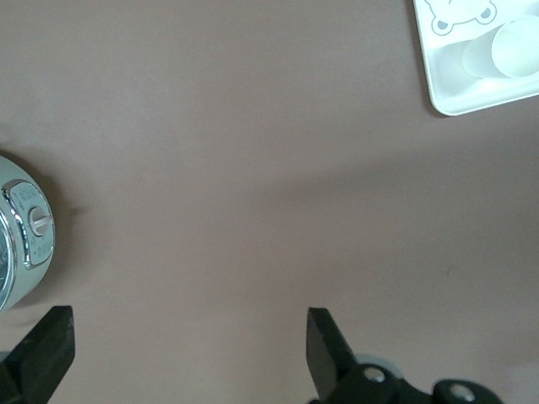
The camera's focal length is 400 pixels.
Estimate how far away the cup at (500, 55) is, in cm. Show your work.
Real span ≈ 6.7 cm
Opposite edges: (500, 26), (500, 77)
Span in pixels = 77 − 26 = 51 px
Distance = focal length × real span / span in pixels = 400 × 6.7 / 51 = 52.5 cm
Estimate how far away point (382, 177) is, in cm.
60.2
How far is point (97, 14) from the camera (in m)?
0.575
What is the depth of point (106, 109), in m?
0.595
